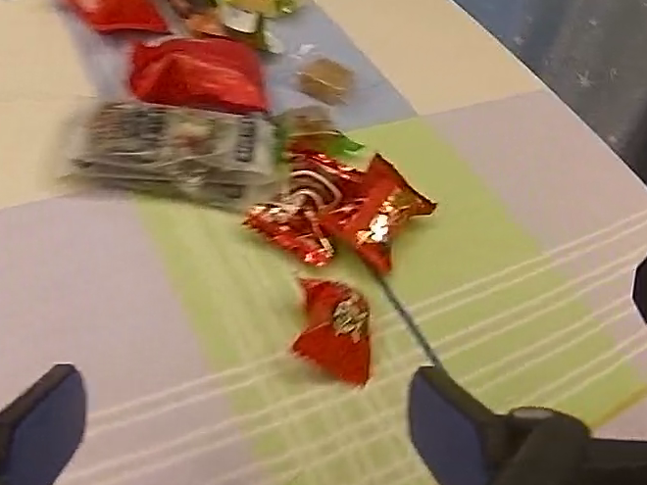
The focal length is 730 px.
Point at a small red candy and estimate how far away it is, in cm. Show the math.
Pixel: (337, 343)
Edge pixels: (329, 374), (339, 284)
Apparent size = sqrt((339 - 329)**2 + (374 - 284)**2) = 91 px
Real size ~ 3.0 cm
Depth = focal length * real size / apparent size = 730 * 3.0 / 91 = 24.1 cm
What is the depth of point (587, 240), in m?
0.299
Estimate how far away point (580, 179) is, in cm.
33.2
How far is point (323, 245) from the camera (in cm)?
26.7
